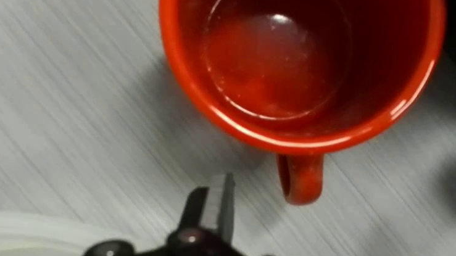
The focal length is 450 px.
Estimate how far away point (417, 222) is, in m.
0.238
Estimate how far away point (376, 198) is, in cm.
23.6
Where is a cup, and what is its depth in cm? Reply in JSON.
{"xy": [302, 11], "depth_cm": 22.6}
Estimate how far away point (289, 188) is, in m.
0.190
